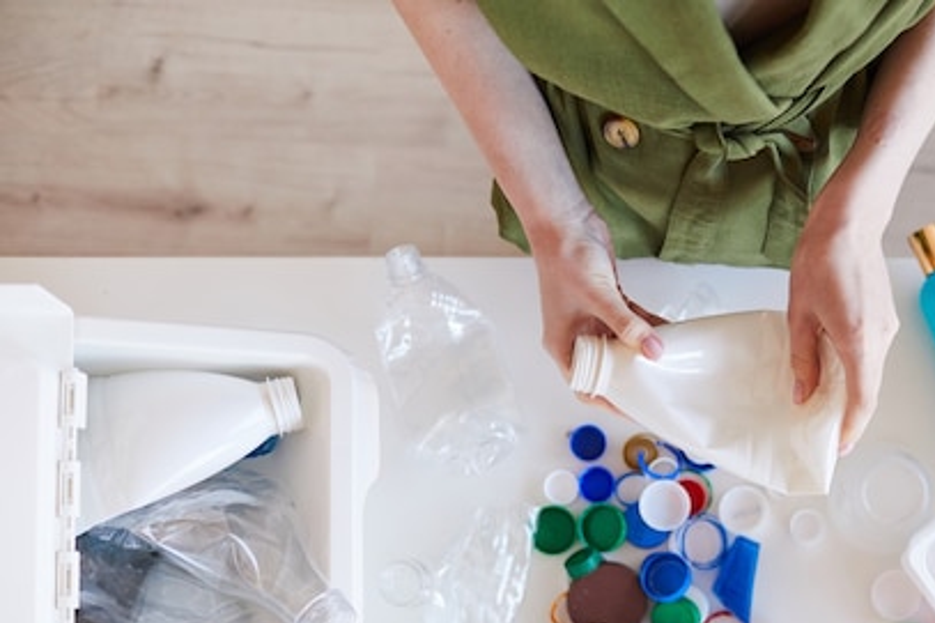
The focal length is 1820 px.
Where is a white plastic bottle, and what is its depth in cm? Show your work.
Position in the image: (724, 396)
Opposite edges: (575, 345), (837, 435)
Apparent size = √((837 - 575)² + (435 - 345)²) = 277 px
True size ≈ 18.6 cm
Depth = focal length × true size / apparent size = 1820 × 18.6 / 277 = 122.2 cm
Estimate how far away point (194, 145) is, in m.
1.872
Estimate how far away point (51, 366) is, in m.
1.141
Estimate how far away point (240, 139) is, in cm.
187.7
